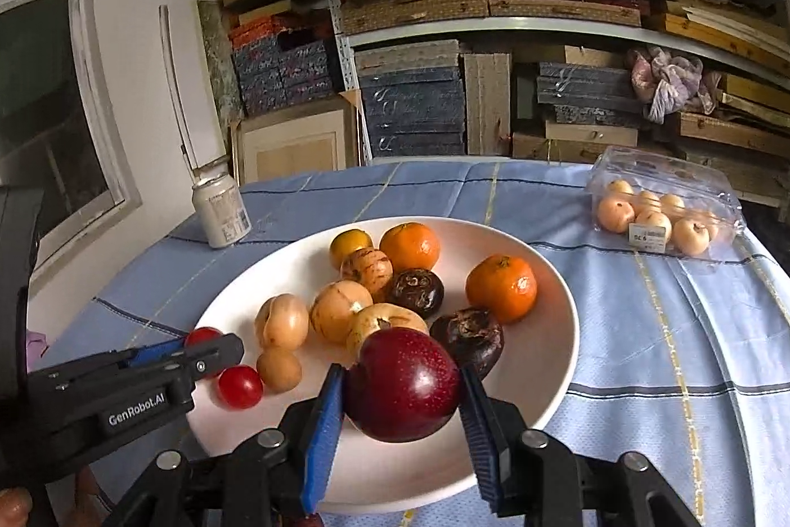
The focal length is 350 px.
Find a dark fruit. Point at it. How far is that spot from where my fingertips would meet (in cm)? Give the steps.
Where the fingertips would meet: at (404, 383), depth ≈ 12.9 cm
Dark fruit: at (470, 335), depth ≈ 19.1 cm
Ahead = object depth − fingertip depth = 19.1 − 12.9 = 6.2 cm
Right of the fingertips ≈ 3.8 cm
Down from the fingertips ≈ -1.0 cm
Distance = √(ahead² + right² + down²) = √(6.2² + 3.8² + (-1.0)²) = 7.3 cm
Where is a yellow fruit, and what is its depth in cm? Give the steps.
Pixel: (351, 241)
Edges: (330, 258), (366, 233)
Apparent size = √((366 − 330)² + (258 − 233)²) = 44 px
Physical size ≈ 3.5 cm
Distance = focal length × physical size ÷ apparent size = 350 × 3.5 ÷ 44 = 27.8 cm
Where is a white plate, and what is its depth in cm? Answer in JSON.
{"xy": [373, 474], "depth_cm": 15.0}
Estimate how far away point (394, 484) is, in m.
0.137
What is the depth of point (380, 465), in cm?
15.5
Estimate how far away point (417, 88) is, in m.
1.118
